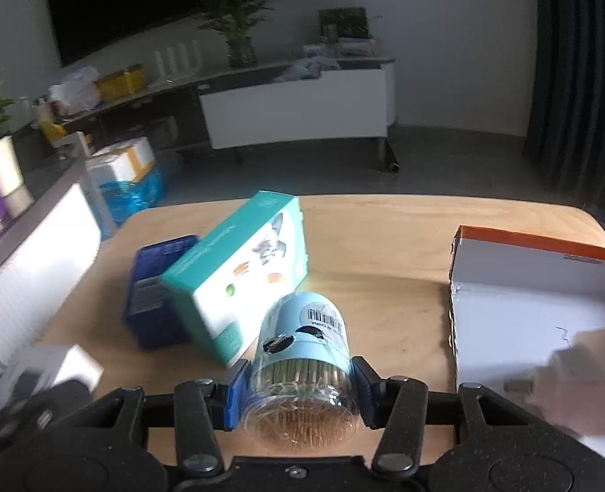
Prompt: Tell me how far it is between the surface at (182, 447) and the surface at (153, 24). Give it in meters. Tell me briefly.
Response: Close to 1.60 meters.

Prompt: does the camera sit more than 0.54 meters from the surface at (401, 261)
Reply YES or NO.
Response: NO

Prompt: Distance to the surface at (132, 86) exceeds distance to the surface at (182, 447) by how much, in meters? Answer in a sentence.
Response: I'd say 1.15 meters.

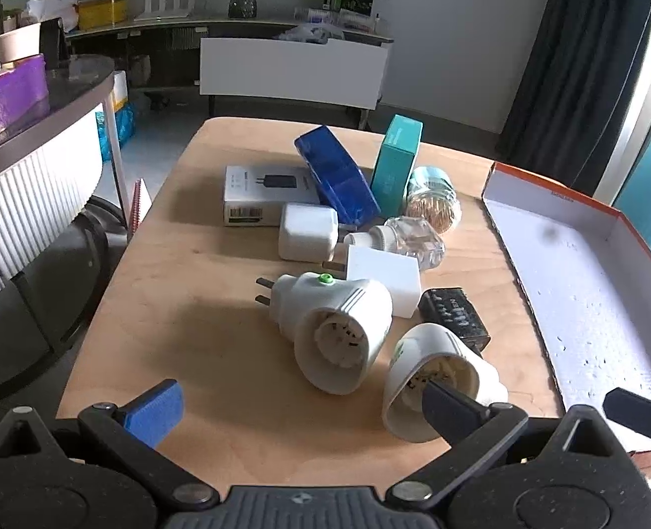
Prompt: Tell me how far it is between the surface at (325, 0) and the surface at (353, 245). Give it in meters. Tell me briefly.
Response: Close to 1.39 meters.

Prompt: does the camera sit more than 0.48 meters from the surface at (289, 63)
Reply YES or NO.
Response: YES

